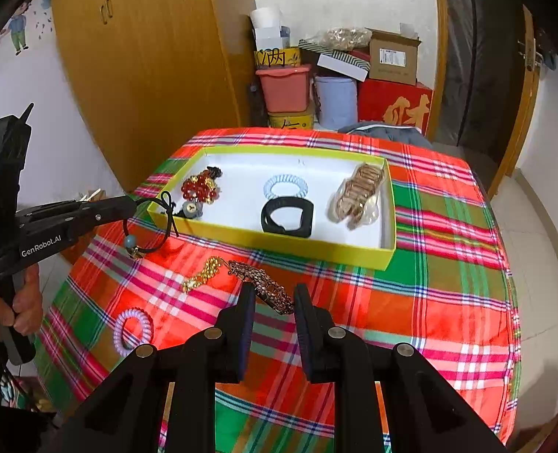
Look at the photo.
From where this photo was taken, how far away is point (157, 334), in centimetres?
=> 17.6 centimetres
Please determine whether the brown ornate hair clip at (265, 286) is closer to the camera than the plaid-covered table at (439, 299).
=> yes
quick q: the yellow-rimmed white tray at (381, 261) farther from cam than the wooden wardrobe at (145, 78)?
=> no
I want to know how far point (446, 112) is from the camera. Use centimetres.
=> 114.1 centimetres
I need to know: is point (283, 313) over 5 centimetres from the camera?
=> yes
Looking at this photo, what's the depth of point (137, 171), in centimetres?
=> 95.4 centimetres
